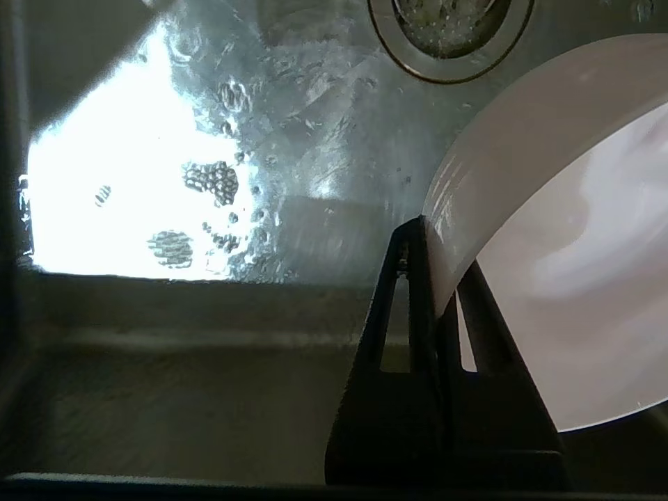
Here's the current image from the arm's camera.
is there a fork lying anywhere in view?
no, there's no fork
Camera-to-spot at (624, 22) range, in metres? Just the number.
0.319
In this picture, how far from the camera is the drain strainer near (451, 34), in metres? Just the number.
0.302
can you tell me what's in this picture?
a black gripper is holding a pale, curved bowl over a wet metal sink with a round drain.
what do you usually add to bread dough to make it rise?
yeast
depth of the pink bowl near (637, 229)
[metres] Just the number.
0.170
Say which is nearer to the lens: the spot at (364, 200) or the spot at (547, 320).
spot at (547, 320)
